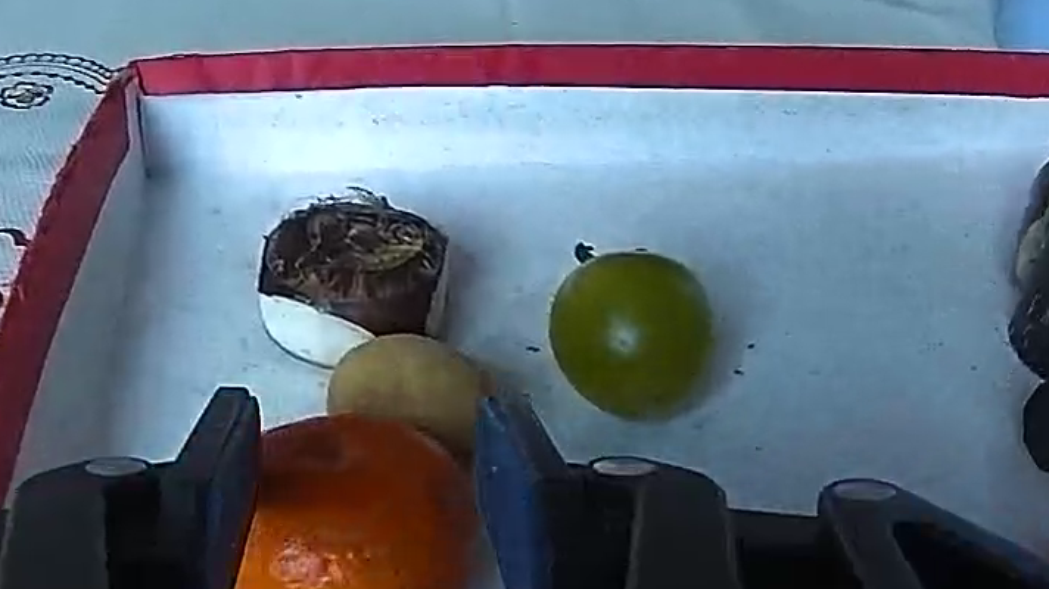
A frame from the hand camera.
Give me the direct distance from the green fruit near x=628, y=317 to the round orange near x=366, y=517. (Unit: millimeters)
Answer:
77 millimeters or so.
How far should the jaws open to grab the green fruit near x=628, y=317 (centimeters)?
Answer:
Best guess: 3 centimeters.
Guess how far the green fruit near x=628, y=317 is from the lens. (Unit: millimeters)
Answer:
Close to 211 millimeters.
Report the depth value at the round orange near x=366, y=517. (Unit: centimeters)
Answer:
Depth: 16 centimeters.
